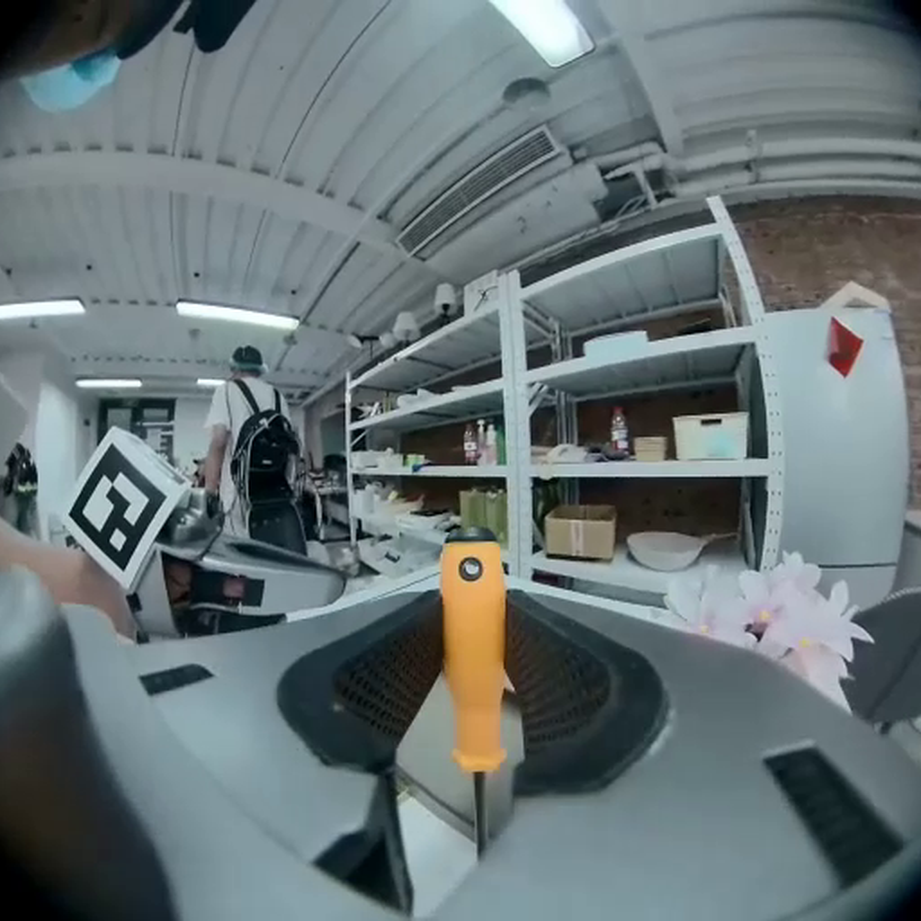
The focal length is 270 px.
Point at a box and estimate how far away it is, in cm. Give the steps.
Position in the image: (581, 533)
Opposite edges: (545, 533), (614, 533)
Size in the image = 614 − 545 = 69 px
True size ≈ 27.4 cm
Distance = focal length × true size ÷ size in the image = 270 × 27.4 ÷ 69 = 107.2 cm
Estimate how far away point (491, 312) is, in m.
1.302
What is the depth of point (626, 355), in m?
0.868
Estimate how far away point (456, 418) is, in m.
2.252
